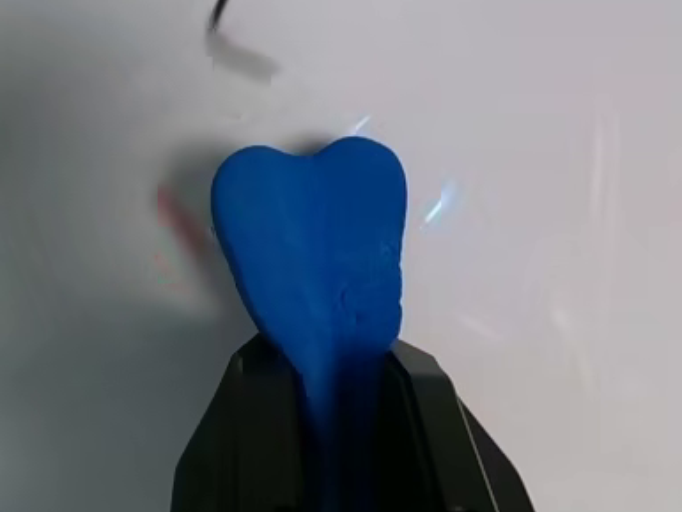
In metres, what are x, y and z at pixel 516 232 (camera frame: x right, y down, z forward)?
(0.038, -0.005, 0.155)

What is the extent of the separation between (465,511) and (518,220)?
8.4 centimetres

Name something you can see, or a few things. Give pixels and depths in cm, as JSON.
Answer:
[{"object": "blue eraser", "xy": [323, 266], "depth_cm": 11.8}]

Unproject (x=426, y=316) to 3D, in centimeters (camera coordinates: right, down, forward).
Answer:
(1.9, 1.4, 15.7)

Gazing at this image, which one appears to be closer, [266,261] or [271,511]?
[271,511]

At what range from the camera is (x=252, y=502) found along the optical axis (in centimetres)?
8.2

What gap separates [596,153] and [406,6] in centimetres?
5.1

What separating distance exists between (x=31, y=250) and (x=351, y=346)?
83 mm

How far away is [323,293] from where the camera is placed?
11.8cm

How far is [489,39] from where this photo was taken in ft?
0.494

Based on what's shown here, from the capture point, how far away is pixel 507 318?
158 millimetres

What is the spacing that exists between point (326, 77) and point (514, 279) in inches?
2.37

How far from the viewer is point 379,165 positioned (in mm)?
123

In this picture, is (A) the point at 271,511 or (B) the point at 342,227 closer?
(A) the point at 271,511

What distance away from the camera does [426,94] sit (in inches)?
5.98

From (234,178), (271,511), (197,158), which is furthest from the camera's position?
(197,158)

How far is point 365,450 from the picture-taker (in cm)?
11.9

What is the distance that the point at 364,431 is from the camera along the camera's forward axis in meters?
0.120
